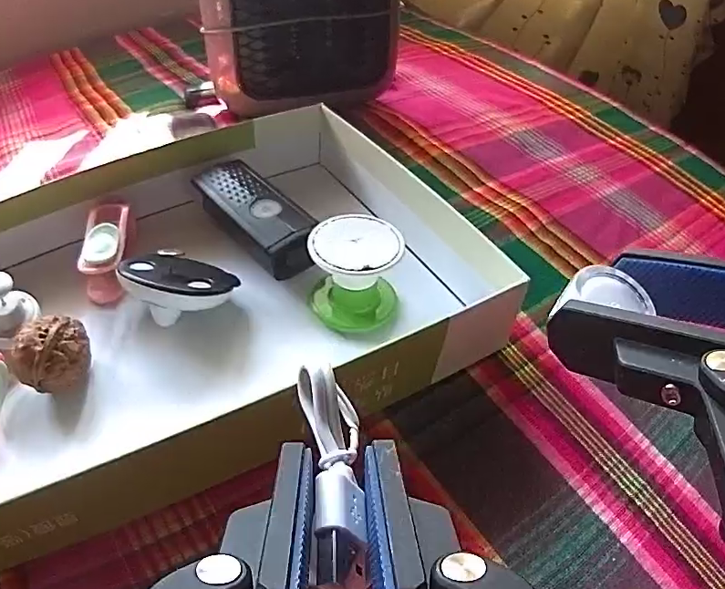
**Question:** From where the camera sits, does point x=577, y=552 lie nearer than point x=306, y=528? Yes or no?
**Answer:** No.

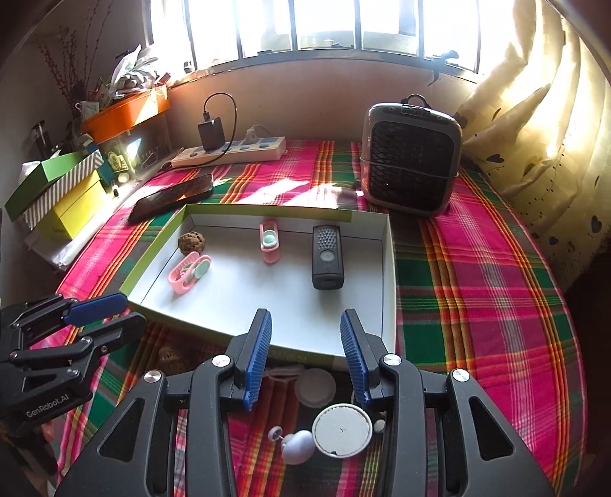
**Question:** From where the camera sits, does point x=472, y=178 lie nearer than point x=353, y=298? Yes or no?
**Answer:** No.

